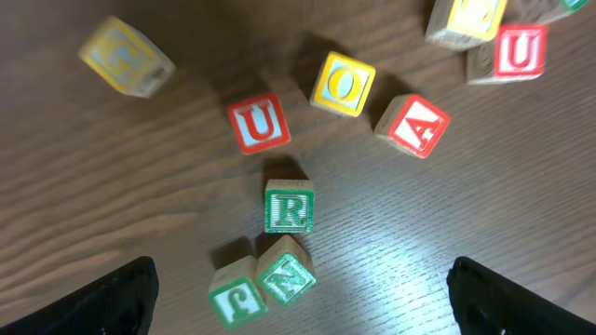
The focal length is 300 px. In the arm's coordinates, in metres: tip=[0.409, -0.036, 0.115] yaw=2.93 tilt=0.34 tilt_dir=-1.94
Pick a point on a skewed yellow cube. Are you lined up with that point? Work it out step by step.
Skewed yellow cube: at (346, 75)
Where the gripper would land: (290, 204)
Gap right in the image: about 0.033 m
Gap up in the image: about 0.077 m
Image right, in the arm's axes = (cos(yaw), sin(yaw)) = (cos(2.93), sin(2.93)) = (-0.978, 0.210)
Image up, in the arm's axes = (-sin(yaw), cos(yaw)) = (-0.210, -0.978)
Move = gap right * image right + gap up * image up = 0.033 * (-0.978, 0.210) + 0.077 * (-0.210, -0.978) = (-0.048, -0.068) m
Target = tip + move = (0.409, -0.036) + (-0.048, -0.068) = (0.361, -0.104) m
Length of the move = sqrt((-0.048)^2 + (-0.068)^2) = 0.083 m
Lined up (within 0.02 m)? 0.083 >= 0.02, so no
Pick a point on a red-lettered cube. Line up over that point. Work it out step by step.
Red-lettered cube: at (413, 125)
Where the gripper would land: (290, 204)
Gap right in the image: about 0.073 m
Gap up in the image: about 0.049 m
Image right, in the arm's axes = (cos(yaw), sin(yaw)) = (cos(2.93), sin(2.93)) = (-0.978, 0.210)
Image up, in the arm's axes = (-sin(yaw), cos(yaw)) = (-0.210, -0.978)
Move = gap right * image right + gap up * image up = 0.073 * (-0.978, 0.210) + 0.049 * (-0.210, -0.978) = (-0.082, -0.033) m
Target = tip + move = (0.409, -0.036) + (-0.082, -0.033) = (0.327, -0.069) m
Length of the move = sqrt((-0.082)^2 + (-0.033)^2) = 0.088 m
Already lined up (within 0.02 m)? 0.088 >= 0.02, so no
